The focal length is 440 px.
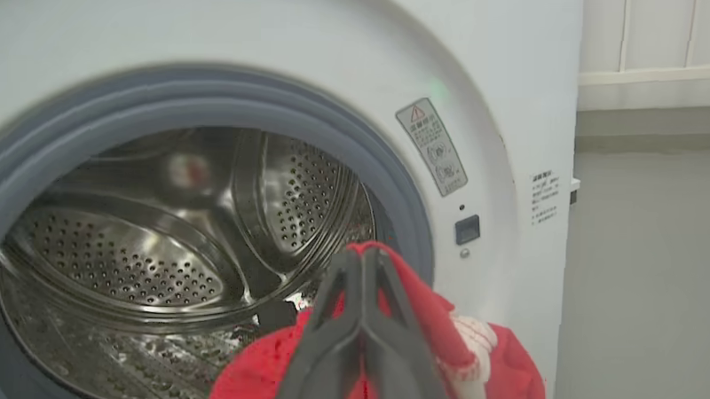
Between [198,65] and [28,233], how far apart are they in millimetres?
493

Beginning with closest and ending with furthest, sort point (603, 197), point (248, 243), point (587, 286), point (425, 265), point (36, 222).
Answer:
point (425, 265) < point (36, 222) < point (248, 243) < point (587, 286) < point (603, 197)

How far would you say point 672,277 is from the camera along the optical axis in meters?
0.91

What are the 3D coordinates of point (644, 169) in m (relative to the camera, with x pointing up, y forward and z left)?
(0.095, 1.342, -0.912)

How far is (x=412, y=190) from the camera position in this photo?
0.33m

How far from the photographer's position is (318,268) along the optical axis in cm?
72.9

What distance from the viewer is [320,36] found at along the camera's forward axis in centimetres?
26.3

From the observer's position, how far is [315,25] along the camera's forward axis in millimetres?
259

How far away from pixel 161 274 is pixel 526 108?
0.58 meters

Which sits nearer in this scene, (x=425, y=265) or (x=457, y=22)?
(x=457, y=22)

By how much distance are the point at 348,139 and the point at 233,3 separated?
10.2cm

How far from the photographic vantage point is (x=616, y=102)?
1606 mm

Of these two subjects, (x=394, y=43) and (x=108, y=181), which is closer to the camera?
(x=394, y=43)

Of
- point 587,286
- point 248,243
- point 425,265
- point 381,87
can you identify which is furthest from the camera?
point 587,286

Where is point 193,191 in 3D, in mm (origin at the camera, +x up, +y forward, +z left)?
(10, 643, 233)

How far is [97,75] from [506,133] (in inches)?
10.07

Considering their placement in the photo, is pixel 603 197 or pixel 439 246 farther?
pixel 603 197

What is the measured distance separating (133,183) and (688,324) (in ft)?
3.27

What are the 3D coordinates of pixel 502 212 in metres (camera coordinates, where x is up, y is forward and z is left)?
(-0.011, 0.357, -0.121)

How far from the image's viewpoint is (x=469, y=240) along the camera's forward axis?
14.40 inches

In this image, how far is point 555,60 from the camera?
0.31m

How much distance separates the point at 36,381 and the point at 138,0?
0.30 meters

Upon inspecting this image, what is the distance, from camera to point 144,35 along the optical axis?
0.763 ft
